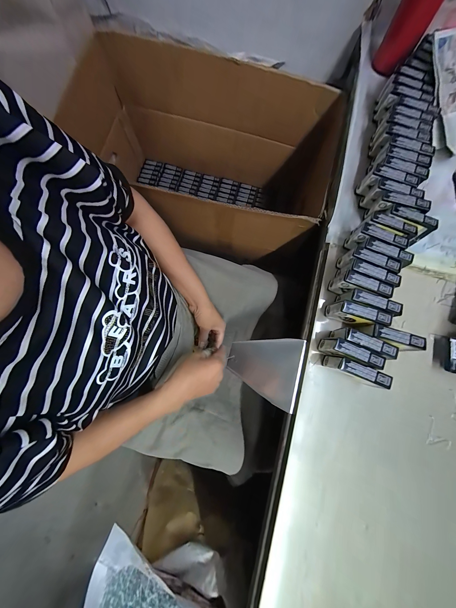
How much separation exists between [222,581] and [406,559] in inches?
11.82

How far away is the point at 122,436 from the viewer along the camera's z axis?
0.327m

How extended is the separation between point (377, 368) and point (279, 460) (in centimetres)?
20.3

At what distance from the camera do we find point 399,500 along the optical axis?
318 millimetres

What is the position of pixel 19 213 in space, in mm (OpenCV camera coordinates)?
(-174, -76, 179)

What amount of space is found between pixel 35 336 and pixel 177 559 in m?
0.535

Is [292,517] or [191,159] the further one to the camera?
[191,159]

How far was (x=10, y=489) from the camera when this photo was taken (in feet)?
0.637

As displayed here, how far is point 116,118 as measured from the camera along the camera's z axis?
2.128ft

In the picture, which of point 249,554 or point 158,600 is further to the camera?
point 249,554

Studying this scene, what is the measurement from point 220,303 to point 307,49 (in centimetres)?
62.8

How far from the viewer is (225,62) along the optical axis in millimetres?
479

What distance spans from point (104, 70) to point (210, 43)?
10.79 inches

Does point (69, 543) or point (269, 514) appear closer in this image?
point (269, 514)

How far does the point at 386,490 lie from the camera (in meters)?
0.321

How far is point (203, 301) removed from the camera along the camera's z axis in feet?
1.475

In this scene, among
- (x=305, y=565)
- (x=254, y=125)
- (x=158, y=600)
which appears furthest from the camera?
(x=254, y=125)

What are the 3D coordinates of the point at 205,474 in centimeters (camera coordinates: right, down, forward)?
(-6.4, 49.0, 61.7)

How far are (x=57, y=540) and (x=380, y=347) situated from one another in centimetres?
160.2

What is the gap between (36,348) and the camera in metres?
0.194

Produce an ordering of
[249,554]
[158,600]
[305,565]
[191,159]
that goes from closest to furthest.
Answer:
[305,565]
[158,600]
[249,554]
[191,159]

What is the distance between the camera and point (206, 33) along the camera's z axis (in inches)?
20.47

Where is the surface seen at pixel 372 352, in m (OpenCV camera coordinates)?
(0.200, 0.068, 0.298)
